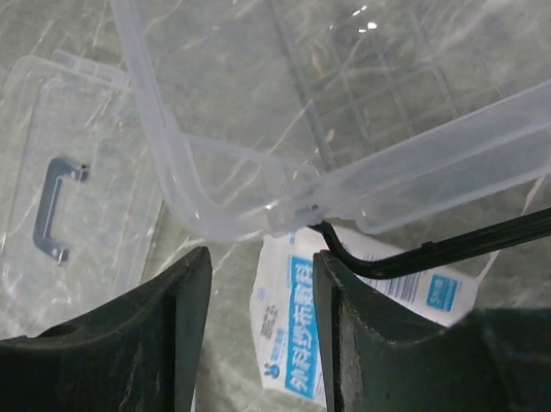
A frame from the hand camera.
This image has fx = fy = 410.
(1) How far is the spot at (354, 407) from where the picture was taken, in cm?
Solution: approx. 7.9 cm
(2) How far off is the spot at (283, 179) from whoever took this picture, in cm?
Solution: approx. 23.7 cm
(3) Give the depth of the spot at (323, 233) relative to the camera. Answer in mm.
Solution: approx. 209 mm
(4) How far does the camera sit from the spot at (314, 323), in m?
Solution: approx. 0.209 m
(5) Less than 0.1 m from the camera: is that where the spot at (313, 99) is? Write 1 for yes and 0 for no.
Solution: 0
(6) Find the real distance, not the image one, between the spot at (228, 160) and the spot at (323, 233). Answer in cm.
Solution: approx. 8.3 cm
